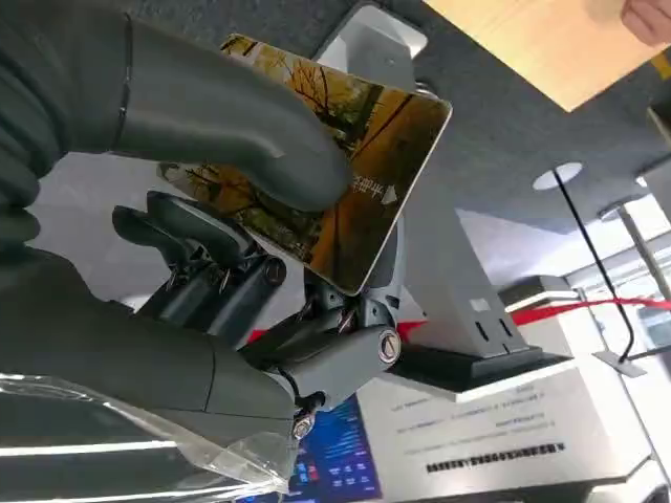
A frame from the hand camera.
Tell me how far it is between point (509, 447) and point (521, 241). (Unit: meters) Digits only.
2.122
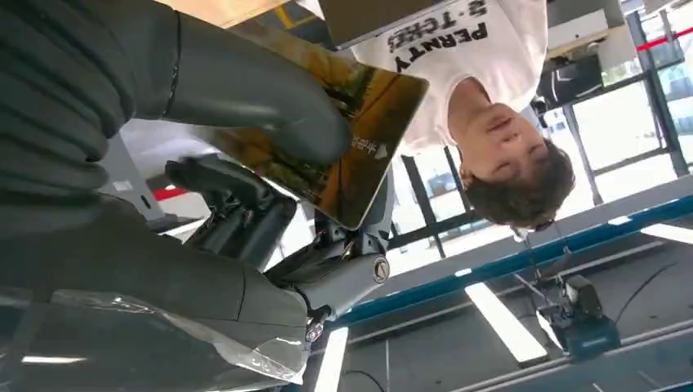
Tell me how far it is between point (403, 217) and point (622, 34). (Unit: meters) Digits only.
3.114
